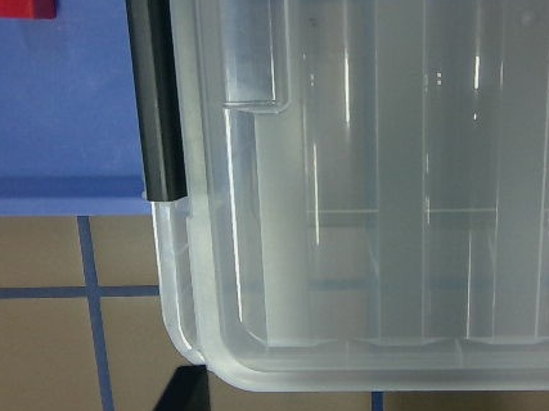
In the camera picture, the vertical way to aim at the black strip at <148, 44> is up.
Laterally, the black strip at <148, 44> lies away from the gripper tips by 10.2 cm left.
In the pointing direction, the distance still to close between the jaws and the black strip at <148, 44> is 12.6 cm.
